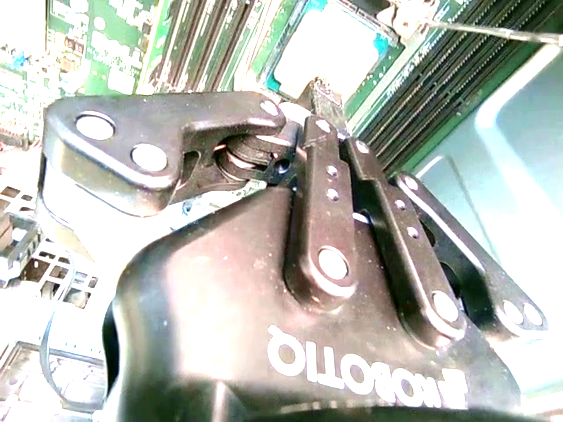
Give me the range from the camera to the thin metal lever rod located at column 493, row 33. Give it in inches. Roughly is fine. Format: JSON {"value_in": 5}
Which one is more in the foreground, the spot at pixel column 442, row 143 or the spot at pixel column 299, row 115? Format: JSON {"value": "spot at pixel column 299, row 115"}
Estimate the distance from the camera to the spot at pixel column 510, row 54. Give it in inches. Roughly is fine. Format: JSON {"value_in": 7}
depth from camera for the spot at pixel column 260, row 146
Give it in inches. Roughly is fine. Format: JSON {"value_in": 4}
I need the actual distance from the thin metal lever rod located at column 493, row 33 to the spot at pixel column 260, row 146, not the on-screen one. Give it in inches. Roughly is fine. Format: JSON {"value_in": 4}
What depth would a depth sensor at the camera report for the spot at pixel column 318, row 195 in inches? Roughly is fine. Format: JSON {"value_in": 3}
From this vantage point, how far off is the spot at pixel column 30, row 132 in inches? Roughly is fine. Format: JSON {"value_in": 9}
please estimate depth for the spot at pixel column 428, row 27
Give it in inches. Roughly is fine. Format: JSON {"value_in": 7}
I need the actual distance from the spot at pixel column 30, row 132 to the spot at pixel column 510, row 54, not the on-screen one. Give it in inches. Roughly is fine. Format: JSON {"value_in": 11}
